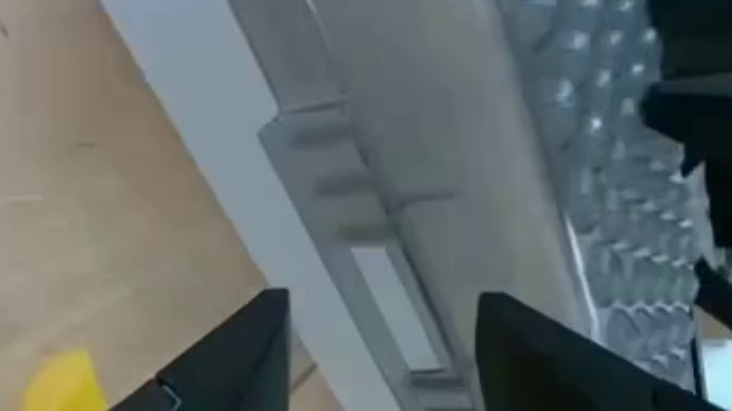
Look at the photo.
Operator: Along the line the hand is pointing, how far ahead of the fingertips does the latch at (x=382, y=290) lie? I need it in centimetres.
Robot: 1.9 cm
